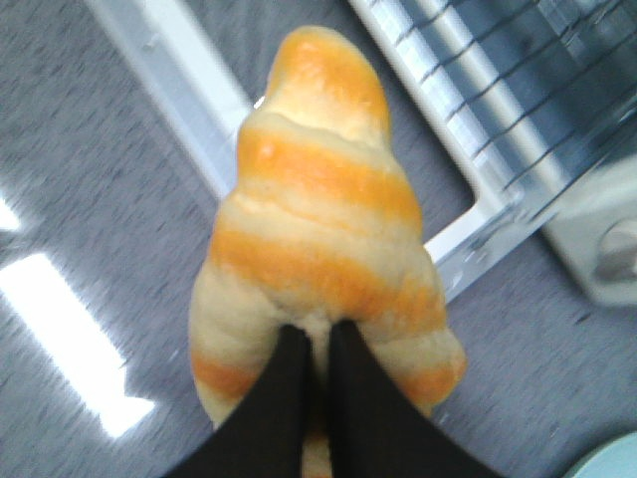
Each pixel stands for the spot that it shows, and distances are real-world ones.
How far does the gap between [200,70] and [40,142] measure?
97mm

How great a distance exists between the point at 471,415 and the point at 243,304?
0.783 feet

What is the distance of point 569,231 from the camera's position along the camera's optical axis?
0.292 meters

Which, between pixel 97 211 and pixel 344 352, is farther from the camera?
pixel 97 211

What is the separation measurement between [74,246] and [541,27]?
0.312m

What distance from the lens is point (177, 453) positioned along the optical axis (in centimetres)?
25.8

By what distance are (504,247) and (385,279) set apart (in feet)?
0.628

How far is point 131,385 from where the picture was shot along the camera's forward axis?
0.258m

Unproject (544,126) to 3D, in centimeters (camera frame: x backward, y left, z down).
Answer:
(-29.9, -13.5, -6.2)

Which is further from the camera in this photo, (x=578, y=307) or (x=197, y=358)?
(x=578, y=307)

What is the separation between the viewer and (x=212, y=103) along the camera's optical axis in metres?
0.259

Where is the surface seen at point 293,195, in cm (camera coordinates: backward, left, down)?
(-11.7, 0.7, -0.8)

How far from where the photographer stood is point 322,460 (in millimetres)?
118

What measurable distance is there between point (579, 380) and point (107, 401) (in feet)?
0.955

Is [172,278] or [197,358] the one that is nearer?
[197,358]

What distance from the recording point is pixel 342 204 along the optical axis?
0.385 ft

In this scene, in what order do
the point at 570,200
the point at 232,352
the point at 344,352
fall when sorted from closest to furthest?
the point at 344,352
the point at 232,352
the point at 570,200

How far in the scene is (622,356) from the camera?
0.339m

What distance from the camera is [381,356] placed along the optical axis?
11.8cm

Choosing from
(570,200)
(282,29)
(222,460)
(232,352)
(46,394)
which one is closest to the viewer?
(222,460)

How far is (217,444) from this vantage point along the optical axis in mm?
69

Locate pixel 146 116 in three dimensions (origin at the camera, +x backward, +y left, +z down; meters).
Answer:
(-0.285, 0.102, -0.065)

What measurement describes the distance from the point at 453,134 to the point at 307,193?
19.7 centimetres
